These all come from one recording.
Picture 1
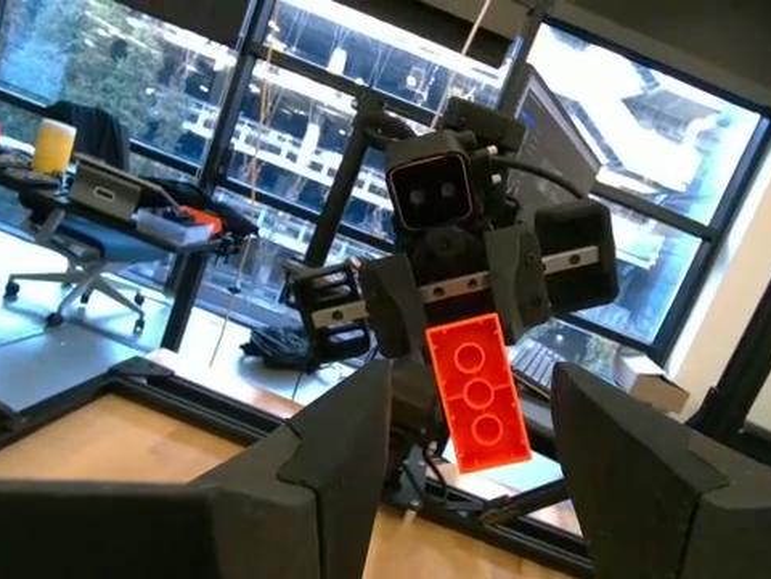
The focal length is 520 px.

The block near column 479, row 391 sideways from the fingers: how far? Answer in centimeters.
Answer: Right 1.5cm
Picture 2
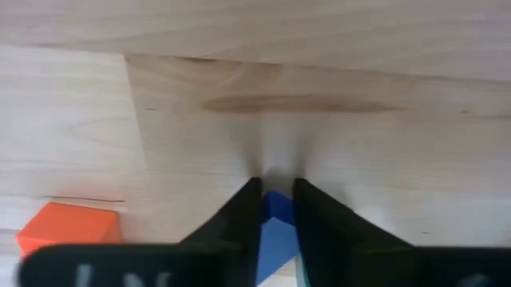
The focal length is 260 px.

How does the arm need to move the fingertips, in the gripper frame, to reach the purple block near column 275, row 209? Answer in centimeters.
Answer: Left 0.3cm, down 0.2cm, back 1.4cm
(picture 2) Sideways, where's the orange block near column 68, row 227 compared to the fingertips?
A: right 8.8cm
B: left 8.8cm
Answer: B
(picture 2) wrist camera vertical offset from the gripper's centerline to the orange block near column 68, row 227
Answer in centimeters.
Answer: Down 1.5cm
